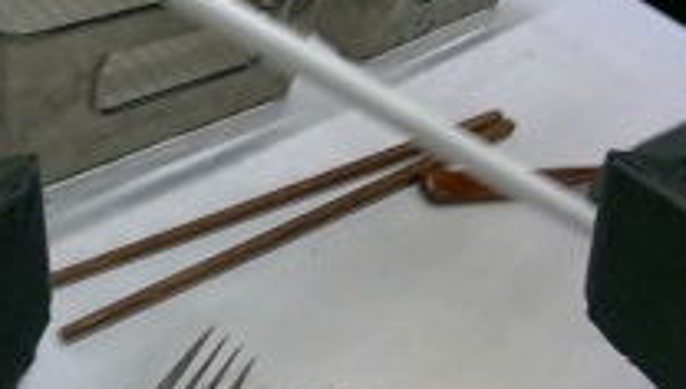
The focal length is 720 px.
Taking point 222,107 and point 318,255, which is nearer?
point 318,255

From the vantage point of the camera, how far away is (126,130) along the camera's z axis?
0.891 ft

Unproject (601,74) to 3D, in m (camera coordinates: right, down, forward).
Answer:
(0.157, -0.075, 0.453)

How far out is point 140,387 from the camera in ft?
0.743

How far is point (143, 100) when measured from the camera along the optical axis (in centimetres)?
26.7

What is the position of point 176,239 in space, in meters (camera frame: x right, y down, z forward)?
(-0.063, 0.017, 0.266)

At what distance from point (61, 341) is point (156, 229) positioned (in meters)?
0.058

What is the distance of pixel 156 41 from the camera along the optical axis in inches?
9.66

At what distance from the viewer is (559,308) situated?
0.311 meters

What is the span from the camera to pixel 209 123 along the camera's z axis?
0.315 meters

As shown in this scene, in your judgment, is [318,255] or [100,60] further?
[318,255]

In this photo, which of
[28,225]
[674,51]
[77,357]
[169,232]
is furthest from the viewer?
[674,51]

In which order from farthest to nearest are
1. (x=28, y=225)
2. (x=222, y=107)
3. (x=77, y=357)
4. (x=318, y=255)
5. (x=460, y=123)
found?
(x=460, y=123) → (x=222, y=107) → (x=318, y=255) → (x=77, y=357) → (x=28, y=225)

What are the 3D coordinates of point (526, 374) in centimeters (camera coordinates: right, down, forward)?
(6.7, 6.6, 28.1)

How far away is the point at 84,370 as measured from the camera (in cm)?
22.3

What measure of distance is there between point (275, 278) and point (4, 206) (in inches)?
7.68

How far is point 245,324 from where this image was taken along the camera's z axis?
0.254 metres

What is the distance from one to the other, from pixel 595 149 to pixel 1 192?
36.1 cm

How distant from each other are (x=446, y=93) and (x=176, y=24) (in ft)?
0.602

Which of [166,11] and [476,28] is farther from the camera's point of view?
[476,28]

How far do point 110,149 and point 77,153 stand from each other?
0.62 inches

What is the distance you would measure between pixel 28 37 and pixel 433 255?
0.182 m

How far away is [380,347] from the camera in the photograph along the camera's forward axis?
267 mm
